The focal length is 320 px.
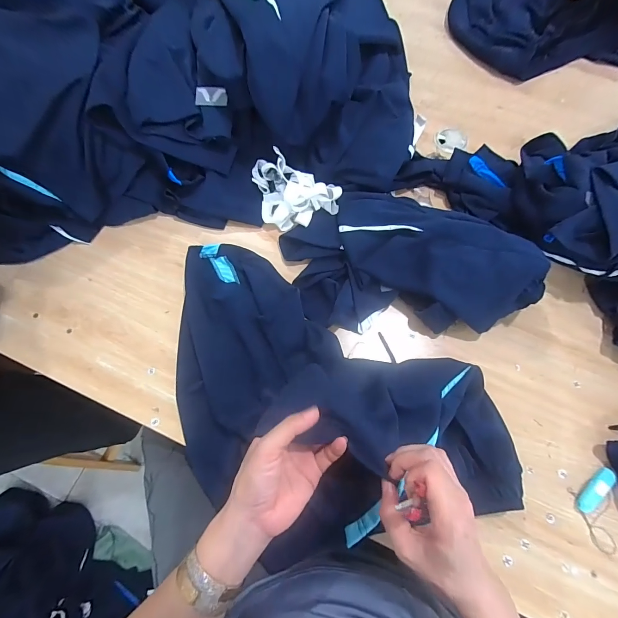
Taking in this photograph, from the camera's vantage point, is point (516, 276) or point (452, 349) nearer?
point (516, 276)

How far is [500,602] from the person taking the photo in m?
0.258

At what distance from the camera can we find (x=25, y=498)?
105.0cm

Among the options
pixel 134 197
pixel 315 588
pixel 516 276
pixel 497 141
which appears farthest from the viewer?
pixel 497 141

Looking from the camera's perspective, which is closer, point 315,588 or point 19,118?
point 315,588

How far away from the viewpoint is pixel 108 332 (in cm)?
50.8

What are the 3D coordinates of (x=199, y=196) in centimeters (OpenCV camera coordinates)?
(-19.0, -19.5, 56.3)

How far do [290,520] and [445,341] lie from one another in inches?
13.67

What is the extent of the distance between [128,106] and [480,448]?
2.311 ft

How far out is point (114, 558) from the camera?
1.034m

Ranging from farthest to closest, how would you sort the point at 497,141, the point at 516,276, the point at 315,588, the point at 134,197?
the point at 497,141 > the point at 134,197 > the point at 516,276 > the point at 315,588

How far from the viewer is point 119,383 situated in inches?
19.04

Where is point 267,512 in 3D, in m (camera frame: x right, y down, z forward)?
(-0.035, 0.170, 0.271)

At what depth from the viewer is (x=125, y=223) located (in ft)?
1.919

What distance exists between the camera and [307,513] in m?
0.421

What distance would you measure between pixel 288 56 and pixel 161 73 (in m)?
0.219

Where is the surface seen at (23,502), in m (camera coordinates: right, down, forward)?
(-0.923, 0.625, 1.049)

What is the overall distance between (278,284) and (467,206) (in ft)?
1.164

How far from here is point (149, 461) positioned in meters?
0.509

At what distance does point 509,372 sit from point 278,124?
1.681 feet

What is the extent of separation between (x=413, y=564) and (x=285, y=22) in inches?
25.19

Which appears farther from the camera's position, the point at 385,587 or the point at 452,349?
the point at 452,349

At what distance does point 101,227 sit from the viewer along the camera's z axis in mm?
574
